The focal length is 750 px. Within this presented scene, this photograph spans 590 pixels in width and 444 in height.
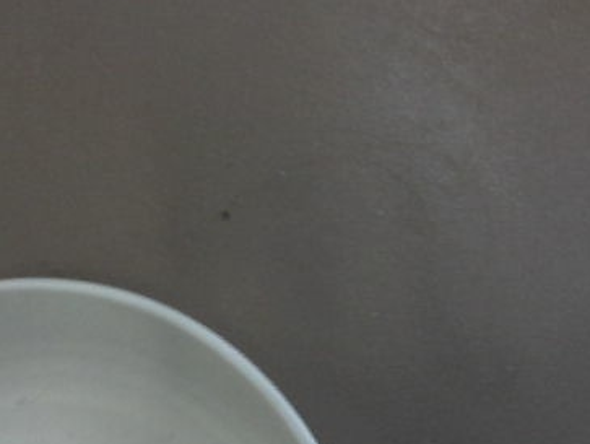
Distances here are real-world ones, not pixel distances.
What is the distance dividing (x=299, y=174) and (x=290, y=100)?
0.086 feet

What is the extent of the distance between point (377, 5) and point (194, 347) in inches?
4.79

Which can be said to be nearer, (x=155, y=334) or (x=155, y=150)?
(x=155, y=334)

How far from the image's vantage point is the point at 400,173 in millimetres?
217

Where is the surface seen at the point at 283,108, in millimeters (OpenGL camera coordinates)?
(-3, 35, -234)

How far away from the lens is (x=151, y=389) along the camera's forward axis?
203 mm

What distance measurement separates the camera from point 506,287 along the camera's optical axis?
0.198 meters

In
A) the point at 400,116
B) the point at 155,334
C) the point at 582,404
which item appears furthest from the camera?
the point at 400,116

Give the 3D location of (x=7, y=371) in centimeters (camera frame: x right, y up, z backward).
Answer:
(-8.1, -4.2, -21.1)

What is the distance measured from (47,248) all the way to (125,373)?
5.2 cm

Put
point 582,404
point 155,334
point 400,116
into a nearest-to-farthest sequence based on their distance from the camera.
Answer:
point 582,404 < point 155,334 < point 400,116

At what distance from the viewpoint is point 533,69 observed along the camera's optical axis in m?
0.221

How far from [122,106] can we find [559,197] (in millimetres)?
138

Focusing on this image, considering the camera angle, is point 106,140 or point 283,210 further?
point 106,140

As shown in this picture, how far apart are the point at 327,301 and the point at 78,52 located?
0.410ft

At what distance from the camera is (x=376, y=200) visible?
215 millimetres

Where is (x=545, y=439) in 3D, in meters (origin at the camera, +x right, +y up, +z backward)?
(0.062, -0.054, -0.182)

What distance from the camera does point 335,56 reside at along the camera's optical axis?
23.7cm

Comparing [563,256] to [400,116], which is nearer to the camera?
[563,256]

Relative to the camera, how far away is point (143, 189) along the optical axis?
233 mm

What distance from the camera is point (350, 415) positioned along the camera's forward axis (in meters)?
0.194

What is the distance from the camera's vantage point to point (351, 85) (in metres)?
0.231

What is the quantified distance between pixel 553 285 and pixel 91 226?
136mm
